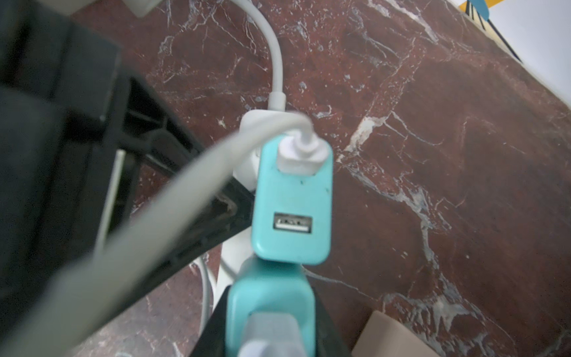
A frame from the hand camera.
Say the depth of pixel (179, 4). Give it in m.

Somewhere near 0.165 m.

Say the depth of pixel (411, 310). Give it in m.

Somewhere near 0.152 m.

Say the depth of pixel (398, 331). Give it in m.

Somewhere near 0.124 m.

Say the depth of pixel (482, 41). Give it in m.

Somewhere near 0.215 m.

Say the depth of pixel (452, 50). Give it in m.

Somewhere near 0.206 m.

